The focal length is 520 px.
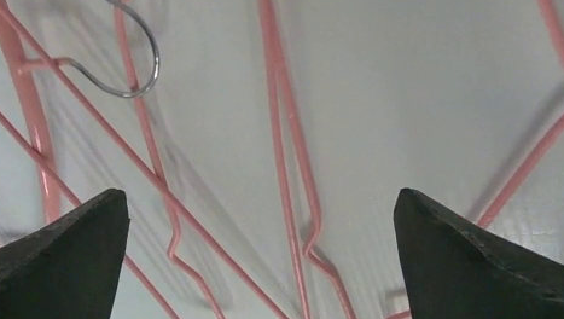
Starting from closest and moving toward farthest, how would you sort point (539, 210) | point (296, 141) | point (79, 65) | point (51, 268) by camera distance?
point (51, 268) < point (539, 210) < point (296, 141) < point (79, 65)

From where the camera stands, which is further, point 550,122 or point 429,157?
point 429,157

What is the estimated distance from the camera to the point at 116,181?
1.011ft

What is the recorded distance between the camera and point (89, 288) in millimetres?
115

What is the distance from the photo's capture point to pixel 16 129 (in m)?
0.318

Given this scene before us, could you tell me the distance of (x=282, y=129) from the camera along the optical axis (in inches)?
9.71

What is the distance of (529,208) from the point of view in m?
0.223

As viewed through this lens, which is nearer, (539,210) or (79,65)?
(539,210)

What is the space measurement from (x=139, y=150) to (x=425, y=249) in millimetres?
202

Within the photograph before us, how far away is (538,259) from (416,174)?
0.452 ft

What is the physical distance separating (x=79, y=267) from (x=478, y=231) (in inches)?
3.27

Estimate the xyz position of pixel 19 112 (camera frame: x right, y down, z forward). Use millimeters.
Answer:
(-159, -28, 309)

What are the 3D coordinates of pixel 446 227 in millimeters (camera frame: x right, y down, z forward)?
(35, 14, 111)

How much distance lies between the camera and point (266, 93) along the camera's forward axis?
24.0 centimetres

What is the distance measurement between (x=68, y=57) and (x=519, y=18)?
0.709 ft

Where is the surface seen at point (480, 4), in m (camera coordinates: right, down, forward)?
(0.072, -0.056, 0.187)

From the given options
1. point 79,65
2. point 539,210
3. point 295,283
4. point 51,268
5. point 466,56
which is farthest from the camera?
point 295,283

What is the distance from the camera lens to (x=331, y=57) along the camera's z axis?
0.219 metres

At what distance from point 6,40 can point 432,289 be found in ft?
0.853

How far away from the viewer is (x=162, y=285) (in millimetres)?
344

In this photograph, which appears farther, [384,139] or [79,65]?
[79,65]

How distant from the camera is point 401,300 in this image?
27.6 centimetres

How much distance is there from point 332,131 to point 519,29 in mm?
87
